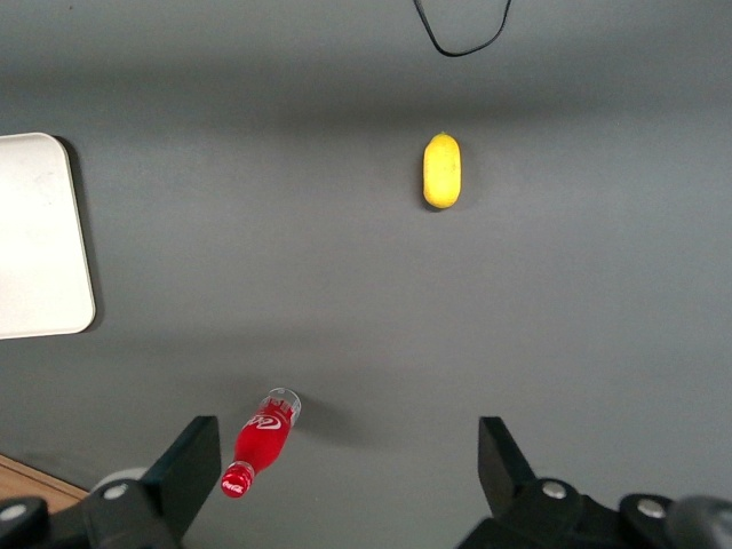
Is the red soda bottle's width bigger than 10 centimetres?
no
